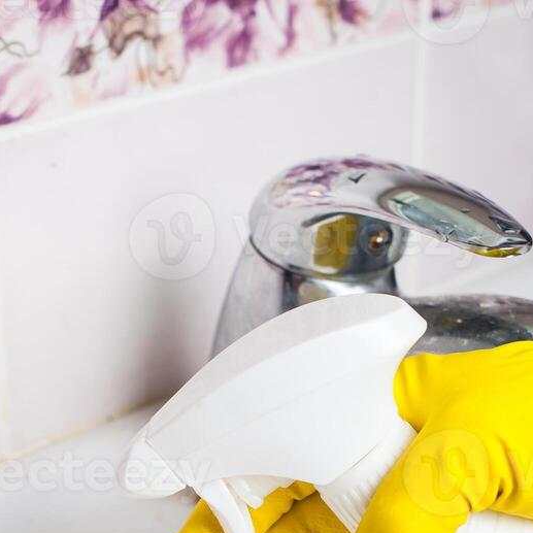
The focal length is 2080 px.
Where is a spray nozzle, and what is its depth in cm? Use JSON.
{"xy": [278, 415], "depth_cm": 67.7}
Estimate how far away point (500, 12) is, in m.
1.037
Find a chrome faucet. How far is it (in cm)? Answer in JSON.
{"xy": [366, 252], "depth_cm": 84.0}
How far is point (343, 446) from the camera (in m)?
0.697
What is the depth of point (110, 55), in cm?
86.1
